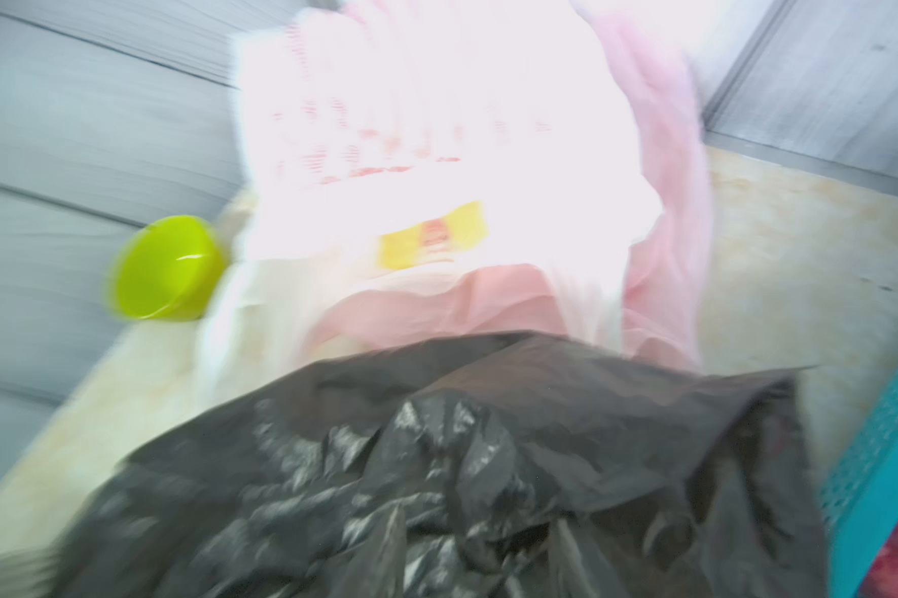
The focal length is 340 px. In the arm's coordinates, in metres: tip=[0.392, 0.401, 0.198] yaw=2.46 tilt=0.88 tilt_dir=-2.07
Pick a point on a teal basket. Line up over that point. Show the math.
Teal basket: pixel (884, 468)
Going straight down, the gripper lands at: (531, 484)
Gap right in the picture ≈ 0.203 m
Gap up in the picture ≈ 0.013 m
Picture right, in the arm's axes = (cos(yaw), sin(yaw)) = (cos(2.46), sin(2.46)) = (-0.777, 0.630)
Picture up, in the arm's axes = (-sin(yaw), cos(yaw)) = (-0.630, -0.777)
Move = gap right × picture right + gap up × picture up = 0.203 × (-0.777, 0.630) + 0.013 × (-0.630, -0.777) = (-0.166, 0.118) m
New position = tip + move = (0.392, 0.401) + (-0.166, 0.118) = (0.226, 0.519) m
Length of the move = √((-0.166)² + 0.118²) = 0.204 m
Lined up before the move (within 0.02 m)? 0.204 ≥ 0.02, so no
